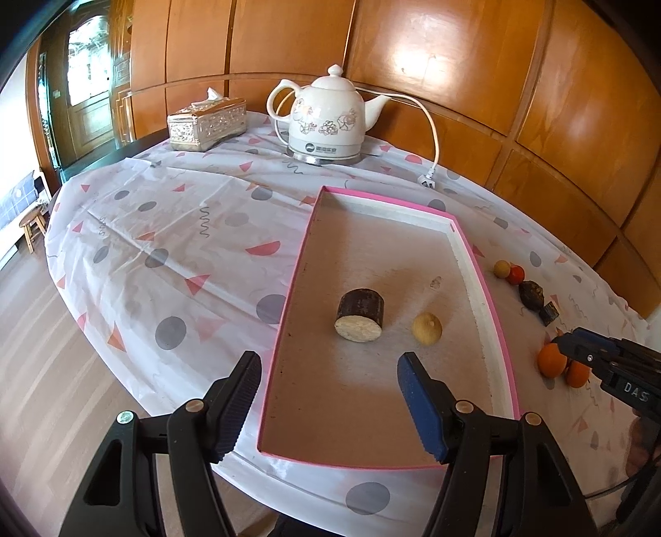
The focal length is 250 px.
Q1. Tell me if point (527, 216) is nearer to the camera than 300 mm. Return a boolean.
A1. false

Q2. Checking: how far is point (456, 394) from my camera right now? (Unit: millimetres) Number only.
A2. 176

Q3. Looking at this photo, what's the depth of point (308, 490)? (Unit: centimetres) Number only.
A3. 13.3

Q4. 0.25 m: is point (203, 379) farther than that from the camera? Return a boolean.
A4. false

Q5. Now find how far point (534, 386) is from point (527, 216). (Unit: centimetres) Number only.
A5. 41.2

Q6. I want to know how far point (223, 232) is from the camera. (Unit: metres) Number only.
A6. 0.273

